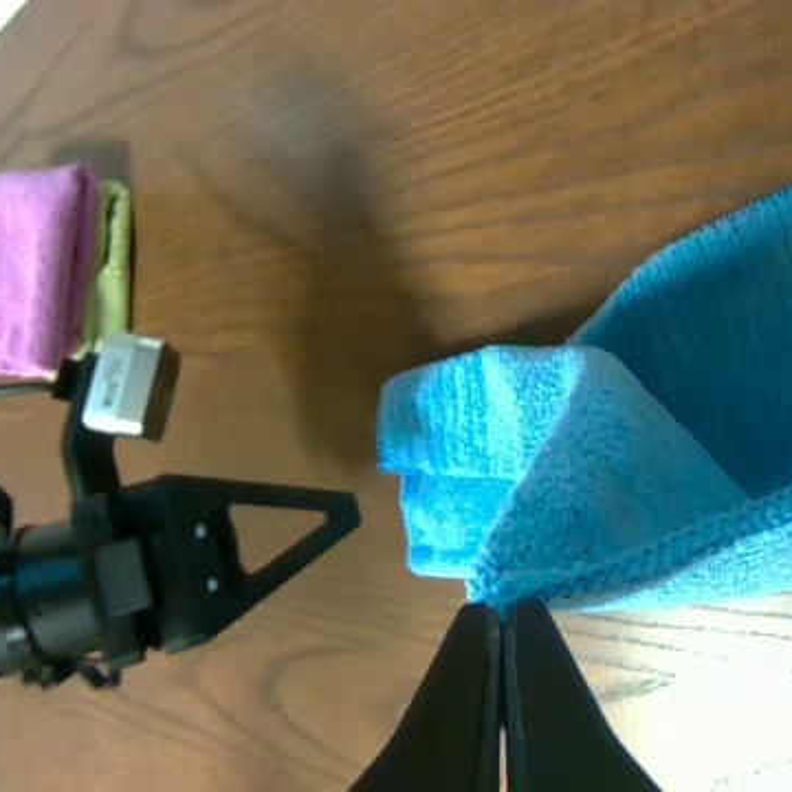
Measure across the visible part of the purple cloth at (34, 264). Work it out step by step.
Actual span ≈ 14.5 cm
Edges: (33, 375), (36, 170)
Span in the image = √((36 - 33)² + (375 - 170)²) = 205 px
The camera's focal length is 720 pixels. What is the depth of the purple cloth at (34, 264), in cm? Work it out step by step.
Distance = focal length × actual span / span in the image = 720 × 14.5 / 205 = 50.9 cm
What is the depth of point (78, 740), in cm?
63.8
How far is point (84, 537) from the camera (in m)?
0.254
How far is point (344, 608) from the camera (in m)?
0.415
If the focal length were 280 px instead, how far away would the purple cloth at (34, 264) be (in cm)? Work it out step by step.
Distance = focal length × actual span / span in the image = 280 × 14.5 / 205 = 19.8 cm
